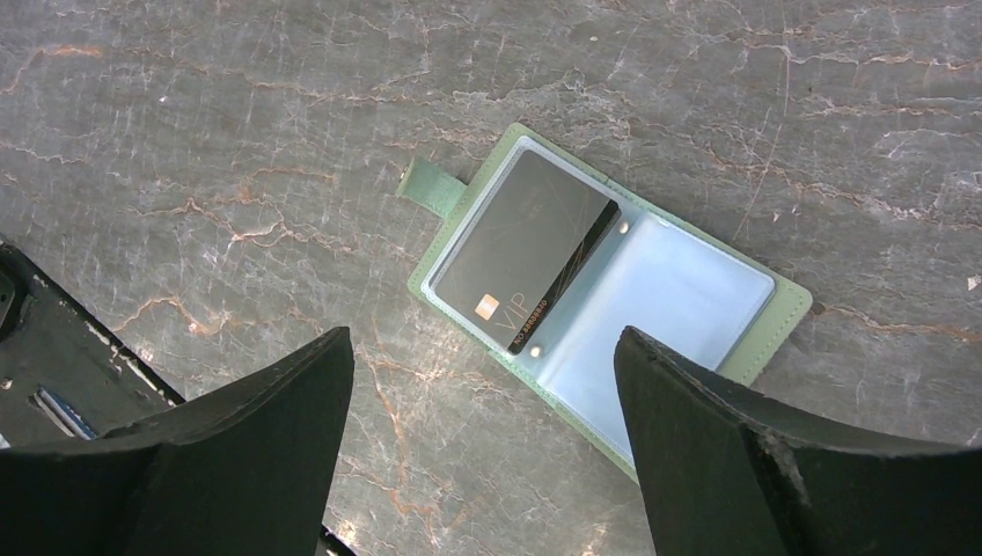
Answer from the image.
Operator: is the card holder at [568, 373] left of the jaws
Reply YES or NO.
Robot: NO.
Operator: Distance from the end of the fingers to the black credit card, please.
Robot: Roughly 3.7 inches.
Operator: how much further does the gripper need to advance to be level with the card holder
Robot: Roughly 1.2 inches.
